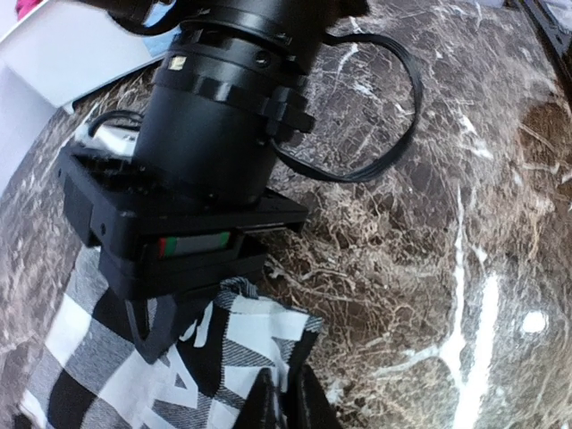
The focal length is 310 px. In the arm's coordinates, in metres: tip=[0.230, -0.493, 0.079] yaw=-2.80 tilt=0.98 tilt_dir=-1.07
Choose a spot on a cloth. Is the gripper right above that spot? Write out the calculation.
Cloth: at (92, 380)
Going straight down, the gripper lands at: (313, 379)
Offset right in the image ~ -0.119 m
Offset up in the image ~ -0.011 m
Image right, in the arm's axes = (cos(yaw), sin(yaw)) = (cos(-2.80), sin(-2.80)) = (-0.942, -0.335)
Image up, in the arm's axes = (-sin(yaw), cos(yaw)) = (0.335, -0.942)
Move = offset right * image right + offset up * image up = -0.119 * (-0.942, -0.335) + (-0.011) * (0.335, -0.942) = (0.108, 0.050) m
New position = tip + move = (0.230, -0.493) + (0.108, 0.050) = (0.338, -0.443) m
Length of the move = sqrt(0.108**2 + 0.050**2) = 0.119 m
Lined up (within 0.02 m)? 0.119 >= 0.02, so no
